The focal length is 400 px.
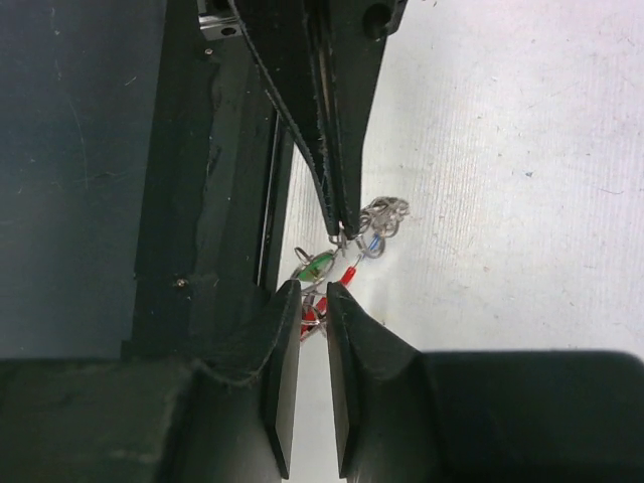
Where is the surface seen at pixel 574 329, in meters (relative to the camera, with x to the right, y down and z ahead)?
(0.223, 0.078, 0.343)

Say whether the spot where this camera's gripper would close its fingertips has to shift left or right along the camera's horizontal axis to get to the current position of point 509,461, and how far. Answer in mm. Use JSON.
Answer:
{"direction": "right", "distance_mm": 17}

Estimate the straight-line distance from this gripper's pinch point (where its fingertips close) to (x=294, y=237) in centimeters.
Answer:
24.5

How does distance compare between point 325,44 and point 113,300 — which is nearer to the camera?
point 325,44

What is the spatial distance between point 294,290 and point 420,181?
27.0 centimetres

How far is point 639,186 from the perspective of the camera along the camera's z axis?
0.339 metres

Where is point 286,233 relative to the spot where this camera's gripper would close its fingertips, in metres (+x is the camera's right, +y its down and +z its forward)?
(-0.030, -0.025, 0.245)

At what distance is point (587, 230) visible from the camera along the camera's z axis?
1.131 feet

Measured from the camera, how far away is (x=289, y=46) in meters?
0.108

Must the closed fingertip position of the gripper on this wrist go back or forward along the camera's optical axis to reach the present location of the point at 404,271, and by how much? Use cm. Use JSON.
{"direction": "forward", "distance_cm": 22.2}

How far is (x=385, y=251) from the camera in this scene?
0.375 metres

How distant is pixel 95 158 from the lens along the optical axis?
17.12 inches

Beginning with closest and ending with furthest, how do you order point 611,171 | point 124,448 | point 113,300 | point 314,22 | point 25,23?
point 124,448, point 314,22, point 611,171, point 113,300, point 25,23

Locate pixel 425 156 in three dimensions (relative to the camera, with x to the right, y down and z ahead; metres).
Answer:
(0.099, -0.079, 0.372)

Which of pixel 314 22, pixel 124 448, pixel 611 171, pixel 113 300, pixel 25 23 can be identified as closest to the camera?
pixel 124 448

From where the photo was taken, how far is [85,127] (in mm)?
439

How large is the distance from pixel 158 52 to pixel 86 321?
0.995ft

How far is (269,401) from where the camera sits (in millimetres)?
62

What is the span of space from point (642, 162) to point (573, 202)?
6.5 cm

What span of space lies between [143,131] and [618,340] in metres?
0.499

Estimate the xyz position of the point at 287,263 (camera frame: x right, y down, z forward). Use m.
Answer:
(-0.032, 0.023, 0.393)

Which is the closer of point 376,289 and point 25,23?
point 376,289

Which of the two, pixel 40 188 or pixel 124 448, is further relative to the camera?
pixel 40 188

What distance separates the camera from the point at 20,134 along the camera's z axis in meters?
0.454

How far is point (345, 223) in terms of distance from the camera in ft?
0.507

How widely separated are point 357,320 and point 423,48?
0.354 m

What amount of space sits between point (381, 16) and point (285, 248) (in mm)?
301
